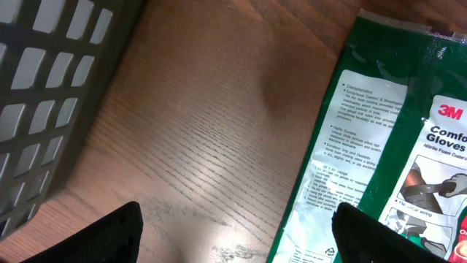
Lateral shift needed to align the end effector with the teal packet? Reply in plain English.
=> From here, 12.0 cm to the right.
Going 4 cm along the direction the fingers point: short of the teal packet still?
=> Yes
